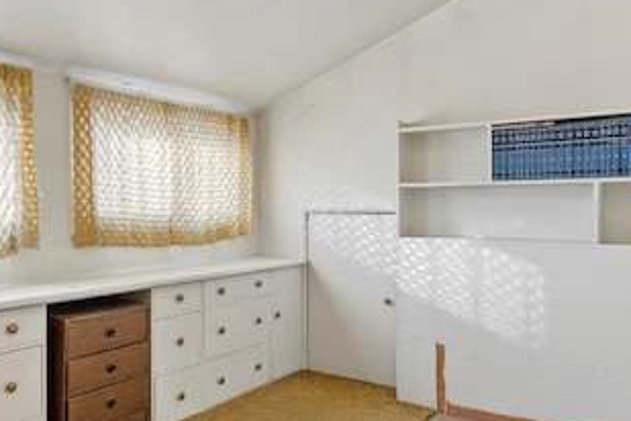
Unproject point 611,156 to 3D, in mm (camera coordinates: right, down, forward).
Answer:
(1396, -263, 3204)

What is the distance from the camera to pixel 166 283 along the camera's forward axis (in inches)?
115

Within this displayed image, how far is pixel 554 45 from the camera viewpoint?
3.52m

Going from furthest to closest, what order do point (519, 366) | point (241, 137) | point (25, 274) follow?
point (241, 137) > point (519, 366) > point (25, 274)

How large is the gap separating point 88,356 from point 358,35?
2491 millimetres

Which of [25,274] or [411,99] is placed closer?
[25,274]

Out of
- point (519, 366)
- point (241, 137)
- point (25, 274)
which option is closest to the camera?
point (25, 274)

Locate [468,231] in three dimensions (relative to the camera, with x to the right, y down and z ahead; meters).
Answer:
(0.86, 0.13, 3.71)

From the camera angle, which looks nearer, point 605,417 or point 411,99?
point 605,417

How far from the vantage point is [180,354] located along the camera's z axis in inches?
121

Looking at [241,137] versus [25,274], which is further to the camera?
[241,137]

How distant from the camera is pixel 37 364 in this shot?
7.51ft

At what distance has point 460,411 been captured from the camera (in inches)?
136

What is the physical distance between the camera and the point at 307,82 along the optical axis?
4197 millimetres

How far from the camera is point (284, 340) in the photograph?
3.99 m

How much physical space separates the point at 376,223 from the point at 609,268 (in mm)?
1285

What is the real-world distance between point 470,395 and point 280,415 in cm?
104

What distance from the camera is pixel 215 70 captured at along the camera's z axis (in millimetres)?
3537

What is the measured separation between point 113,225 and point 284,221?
1.45 m

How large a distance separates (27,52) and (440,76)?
7.90ft

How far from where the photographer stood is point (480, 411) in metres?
3.41

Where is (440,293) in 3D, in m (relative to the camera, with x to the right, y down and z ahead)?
(0.67, 0.47, 3.51)

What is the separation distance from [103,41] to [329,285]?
2.21m
